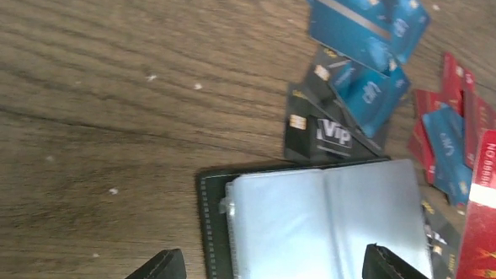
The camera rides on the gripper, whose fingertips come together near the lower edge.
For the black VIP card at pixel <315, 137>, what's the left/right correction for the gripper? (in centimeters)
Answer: Around 2.8cm right.
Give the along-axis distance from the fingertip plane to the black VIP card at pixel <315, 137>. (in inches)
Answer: Close to 5.4in.
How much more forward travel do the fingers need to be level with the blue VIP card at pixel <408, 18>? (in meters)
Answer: Approximately 0.267m.
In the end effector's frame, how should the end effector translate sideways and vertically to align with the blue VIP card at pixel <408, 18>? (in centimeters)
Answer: Shift 13.0cm right and 5.1cm up.
